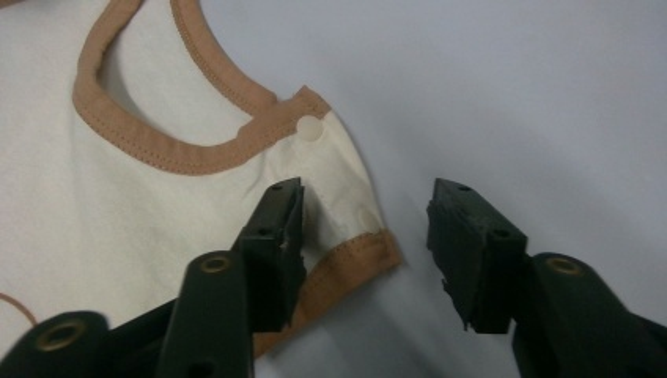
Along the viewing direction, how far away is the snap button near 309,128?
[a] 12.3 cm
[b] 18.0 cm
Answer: a
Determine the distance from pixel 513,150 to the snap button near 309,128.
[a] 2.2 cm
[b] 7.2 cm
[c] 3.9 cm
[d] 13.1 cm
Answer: b
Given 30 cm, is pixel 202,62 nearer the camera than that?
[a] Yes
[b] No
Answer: a
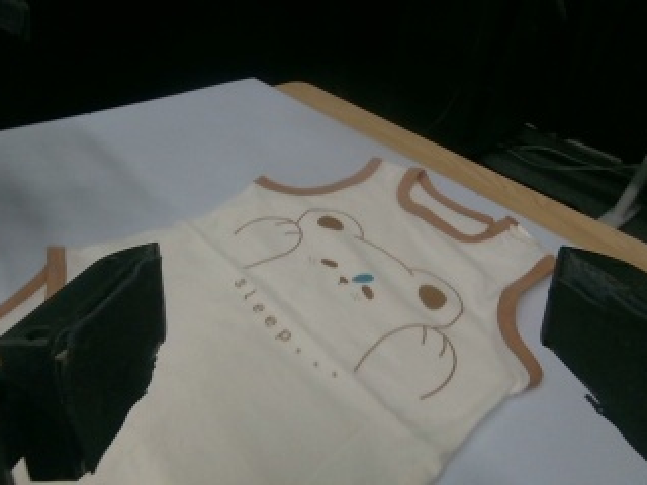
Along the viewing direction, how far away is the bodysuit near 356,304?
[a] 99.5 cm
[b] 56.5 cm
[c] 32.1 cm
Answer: c
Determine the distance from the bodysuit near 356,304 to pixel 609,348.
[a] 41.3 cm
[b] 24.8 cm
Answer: b
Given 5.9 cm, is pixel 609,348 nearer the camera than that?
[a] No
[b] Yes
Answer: a
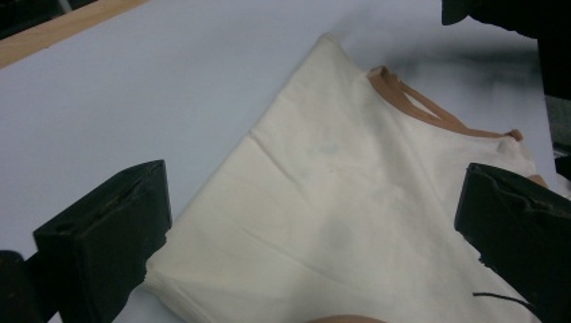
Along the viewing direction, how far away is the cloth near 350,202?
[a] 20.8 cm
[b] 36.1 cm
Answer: a
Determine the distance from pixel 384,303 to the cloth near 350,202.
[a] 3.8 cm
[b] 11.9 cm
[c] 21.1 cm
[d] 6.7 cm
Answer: d
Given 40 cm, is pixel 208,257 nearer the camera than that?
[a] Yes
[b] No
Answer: a
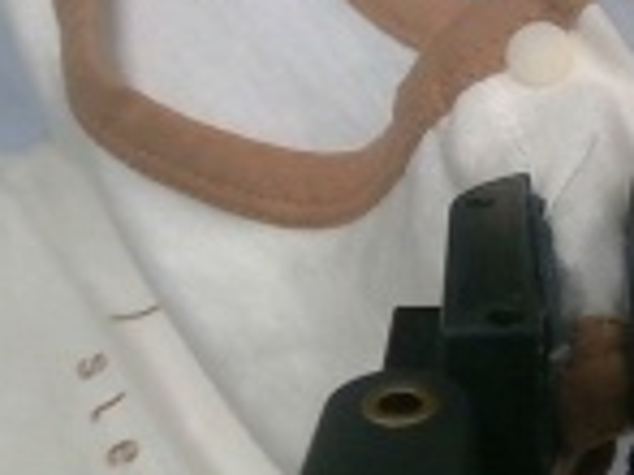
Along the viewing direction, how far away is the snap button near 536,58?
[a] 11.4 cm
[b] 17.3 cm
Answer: a
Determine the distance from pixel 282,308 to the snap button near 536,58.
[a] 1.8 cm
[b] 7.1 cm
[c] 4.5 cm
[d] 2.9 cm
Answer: b
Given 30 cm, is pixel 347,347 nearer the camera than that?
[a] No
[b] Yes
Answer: b
